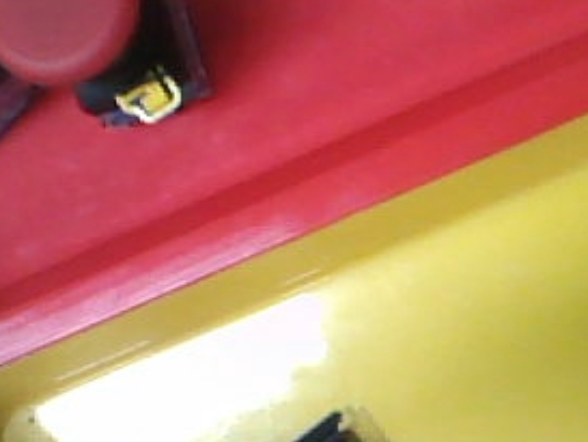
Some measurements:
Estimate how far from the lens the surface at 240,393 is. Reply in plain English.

Roughly 30.3 centimeters from the viewpoint.

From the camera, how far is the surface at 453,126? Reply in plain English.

I'd estimate 27.0 centimeters.

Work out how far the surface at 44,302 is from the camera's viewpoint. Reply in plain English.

Estimated at 28.2 centimeters.

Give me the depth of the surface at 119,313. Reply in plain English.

Estimated at 27.8 centimeters.

